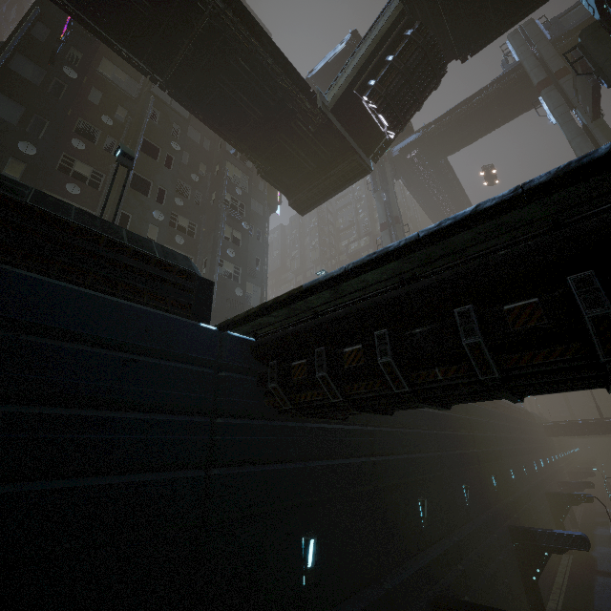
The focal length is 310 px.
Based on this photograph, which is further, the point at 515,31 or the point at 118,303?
the point at 515,31

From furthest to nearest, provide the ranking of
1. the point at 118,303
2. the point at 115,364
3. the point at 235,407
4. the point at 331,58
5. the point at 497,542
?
the point at 331,58 > the point at 497,542 > the point at 235,407 > the point at 118,303 > the point at 115,364

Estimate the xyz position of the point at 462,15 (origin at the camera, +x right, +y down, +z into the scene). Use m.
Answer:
(8.03, -14.81, 15.62)

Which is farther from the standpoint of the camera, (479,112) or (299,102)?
(479,112)

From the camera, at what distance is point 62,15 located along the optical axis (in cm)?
1731

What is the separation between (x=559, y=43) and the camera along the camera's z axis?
27.6m

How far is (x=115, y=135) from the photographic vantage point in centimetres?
1920

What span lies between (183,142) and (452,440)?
25.1 meters

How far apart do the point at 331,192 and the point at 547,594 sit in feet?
103

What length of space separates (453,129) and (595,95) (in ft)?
49.4

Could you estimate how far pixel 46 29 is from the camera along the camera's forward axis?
16484 mm

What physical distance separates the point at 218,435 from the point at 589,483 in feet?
167

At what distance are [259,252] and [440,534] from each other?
21749 millimetres

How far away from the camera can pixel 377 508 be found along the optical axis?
9.52 metres

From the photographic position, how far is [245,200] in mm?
24656

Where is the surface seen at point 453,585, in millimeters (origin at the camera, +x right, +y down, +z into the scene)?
(5444, 10275, 11203)

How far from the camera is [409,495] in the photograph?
11164 mm

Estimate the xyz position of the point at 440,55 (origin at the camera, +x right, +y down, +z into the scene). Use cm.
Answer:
(704, -1300, 1591)

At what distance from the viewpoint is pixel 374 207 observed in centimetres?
6000

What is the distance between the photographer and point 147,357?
554 centimetres

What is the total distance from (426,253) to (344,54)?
31.1m

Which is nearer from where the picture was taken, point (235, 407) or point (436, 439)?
point (235, 407)

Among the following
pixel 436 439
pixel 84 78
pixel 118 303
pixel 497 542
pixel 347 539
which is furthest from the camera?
pixel 84 78
